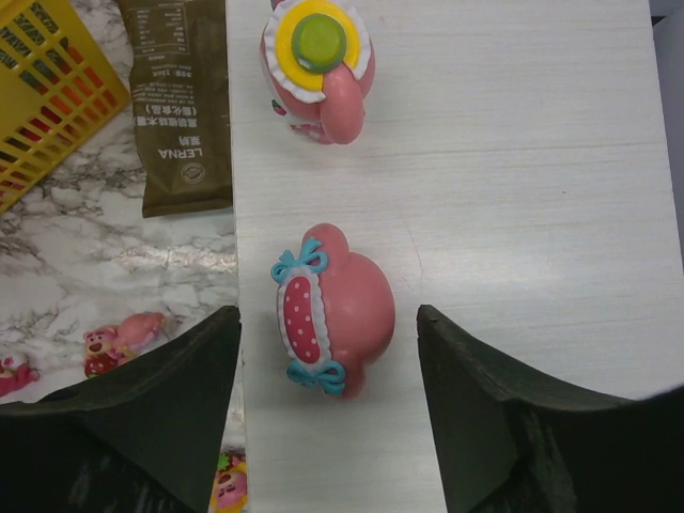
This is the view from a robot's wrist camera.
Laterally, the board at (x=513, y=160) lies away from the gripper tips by 3 inches right.
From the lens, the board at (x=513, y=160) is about 7 inches away.
